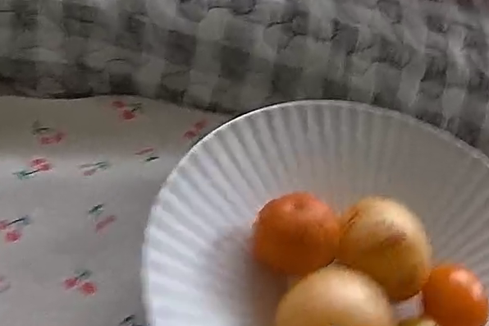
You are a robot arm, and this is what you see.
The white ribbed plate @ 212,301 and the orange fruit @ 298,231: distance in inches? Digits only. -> 1.8
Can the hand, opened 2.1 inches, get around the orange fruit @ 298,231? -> Yes.
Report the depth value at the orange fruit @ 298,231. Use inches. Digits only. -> 9.9
